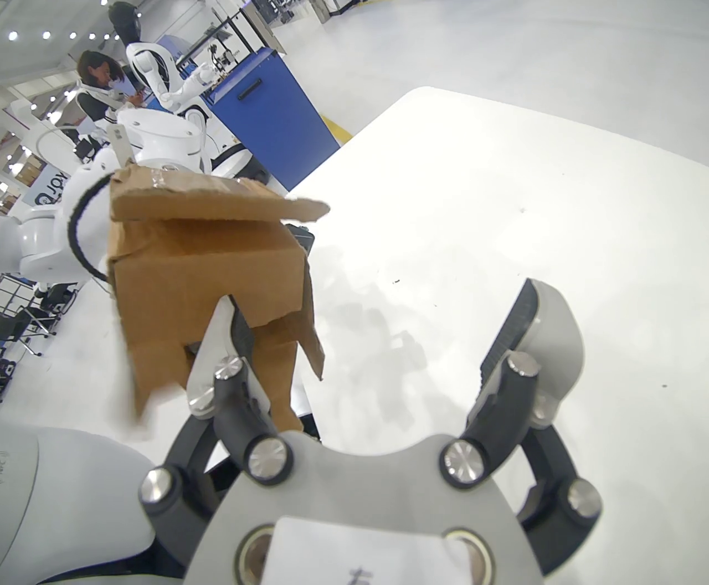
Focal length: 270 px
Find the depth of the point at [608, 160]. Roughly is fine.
36 centimeters.
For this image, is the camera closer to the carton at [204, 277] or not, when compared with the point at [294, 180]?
Yes.
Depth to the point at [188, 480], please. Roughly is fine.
6 centimeters.
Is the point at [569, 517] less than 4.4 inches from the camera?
Yes.
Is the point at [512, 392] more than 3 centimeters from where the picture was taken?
Yes.
